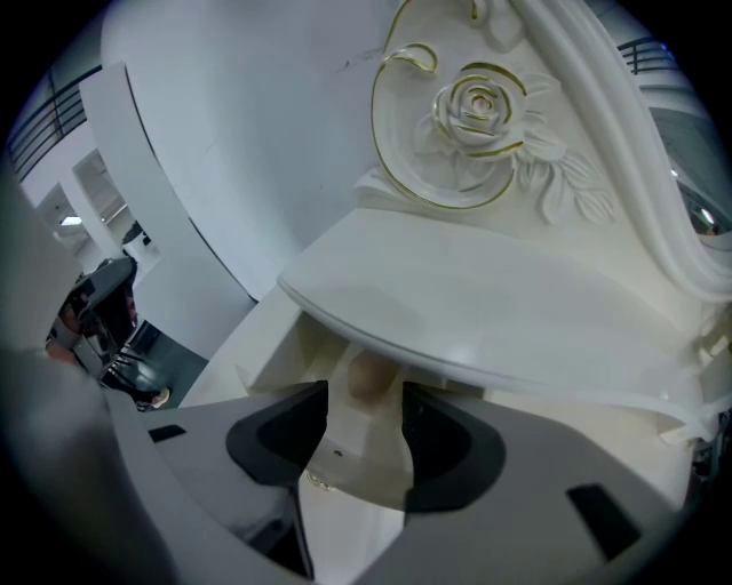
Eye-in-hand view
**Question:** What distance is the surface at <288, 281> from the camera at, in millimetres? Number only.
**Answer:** 124

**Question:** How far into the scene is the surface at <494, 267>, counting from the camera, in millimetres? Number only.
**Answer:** 109

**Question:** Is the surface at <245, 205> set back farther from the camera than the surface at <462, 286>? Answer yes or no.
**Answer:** Yes

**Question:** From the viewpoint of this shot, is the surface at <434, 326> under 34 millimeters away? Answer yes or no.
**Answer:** No

